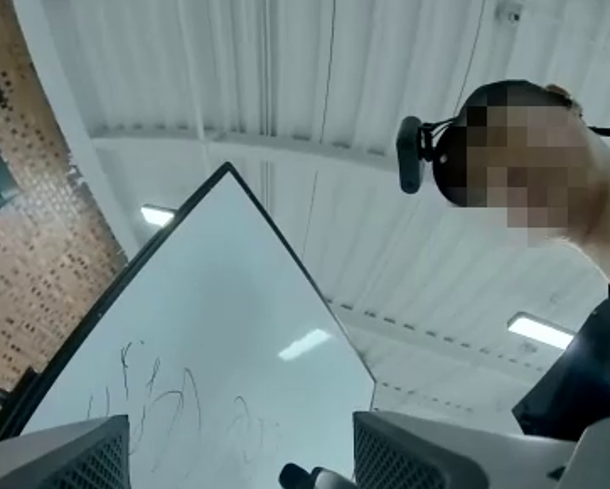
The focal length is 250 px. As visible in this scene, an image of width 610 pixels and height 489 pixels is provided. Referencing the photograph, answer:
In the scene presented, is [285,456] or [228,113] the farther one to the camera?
[228,113]

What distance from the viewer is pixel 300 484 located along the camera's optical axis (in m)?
0.155

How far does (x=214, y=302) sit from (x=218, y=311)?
19 mm

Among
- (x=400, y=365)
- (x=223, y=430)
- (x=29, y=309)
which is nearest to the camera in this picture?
(x=223, y=430)

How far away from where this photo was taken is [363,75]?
138.9 cm

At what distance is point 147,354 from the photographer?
0.319 metres

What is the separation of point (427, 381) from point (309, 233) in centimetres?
301.5

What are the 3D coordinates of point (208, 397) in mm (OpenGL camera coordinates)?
(-171, -281, -389)

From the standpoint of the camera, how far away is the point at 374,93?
1.445 meters

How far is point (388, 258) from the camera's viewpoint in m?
2.234

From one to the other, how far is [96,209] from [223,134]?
1.581 metres

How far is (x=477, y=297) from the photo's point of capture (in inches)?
86.45

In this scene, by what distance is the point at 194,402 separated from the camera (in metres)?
0.362

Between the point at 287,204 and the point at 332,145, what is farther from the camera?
the point at 287,204

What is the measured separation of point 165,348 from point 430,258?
216.4 cm

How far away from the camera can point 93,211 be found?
6.662 feet

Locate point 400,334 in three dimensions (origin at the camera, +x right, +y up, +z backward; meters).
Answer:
(1.101, -0.973, -2.744)

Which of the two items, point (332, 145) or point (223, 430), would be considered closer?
point (223, 430)

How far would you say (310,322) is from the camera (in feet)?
2.446

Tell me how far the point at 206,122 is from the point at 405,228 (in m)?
1.703

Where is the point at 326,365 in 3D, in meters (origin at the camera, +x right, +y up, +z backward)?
(0.080, -0.387, -0.774)

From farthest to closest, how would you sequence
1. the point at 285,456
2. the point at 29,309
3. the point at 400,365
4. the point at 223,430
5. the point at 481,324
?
the point at 400,365
the point at 481,324
the point at 29,309
the point at 285,456
the point at 223,430

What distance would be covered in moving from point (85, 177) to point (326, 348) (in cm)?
258.1
